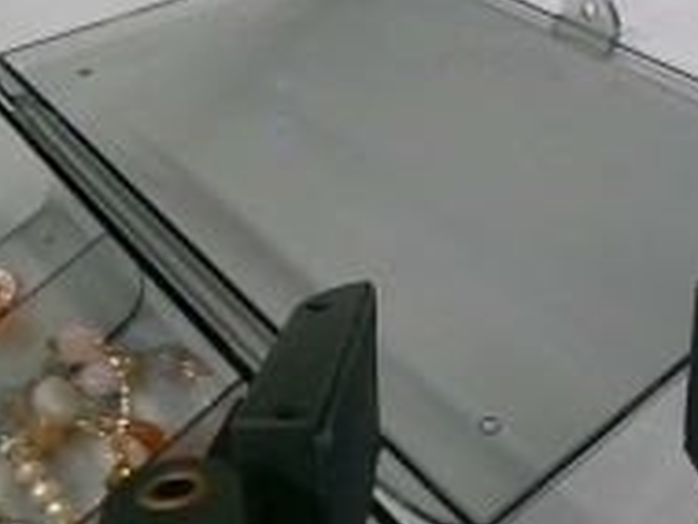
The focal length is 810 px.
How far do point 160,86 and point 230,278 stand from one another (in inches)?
3.57

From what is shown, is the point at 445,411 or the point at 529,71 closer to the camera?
the point at 445,411

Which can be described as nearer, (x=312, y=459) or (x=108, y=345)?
(x=312, y=459)

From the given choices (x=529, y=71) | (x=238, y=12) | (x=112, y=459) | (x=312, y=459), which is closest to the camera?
(x=312, y=459)

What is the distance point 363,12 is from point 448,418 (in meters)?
0.144

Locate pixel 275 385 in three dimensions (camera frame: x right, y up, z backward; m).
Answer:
(-0.007, -0.012, -0.077)

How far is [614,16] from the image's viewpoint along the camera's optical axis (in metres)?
0.211

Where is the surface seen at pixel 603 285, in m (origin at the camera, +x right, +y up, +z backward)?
(0.055, -0.005, -0.168)

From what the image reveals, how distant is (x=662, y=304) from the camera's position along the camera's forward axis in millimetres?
161

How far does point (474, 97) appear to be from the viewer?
216 millimetres

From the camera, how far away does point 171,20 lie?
0.288 m

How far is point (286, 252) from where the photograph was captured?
8.08 inches

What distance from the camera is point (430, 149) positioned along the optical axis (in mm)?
211

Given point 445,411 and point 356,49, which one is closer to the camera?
point 445,411

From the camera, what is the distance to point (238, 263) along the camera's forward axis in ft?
0.681

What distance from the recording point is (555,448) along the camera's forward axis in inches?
5.95

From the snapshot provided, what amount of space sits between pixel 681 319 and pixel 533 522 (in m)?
0.052

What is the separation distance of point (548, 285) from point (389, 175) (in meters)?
0.056

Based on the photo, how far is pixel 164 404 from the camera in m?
0.177

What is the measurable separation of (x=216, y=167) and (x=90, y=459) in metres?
0.091

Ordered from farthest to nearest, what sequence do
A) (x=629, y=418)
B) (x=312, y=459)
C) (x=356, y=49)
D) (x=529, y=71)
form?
1. (x=356, y=49)
2. (x=529, y=71)
3. (x=629, y=418)
4. (x=312, y=459)

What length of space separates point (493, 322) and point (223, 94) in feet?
0.404

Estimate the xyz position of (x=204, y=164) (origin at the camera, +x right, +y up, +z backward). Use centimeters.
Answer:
(-3.9, 2.7, -23.6)
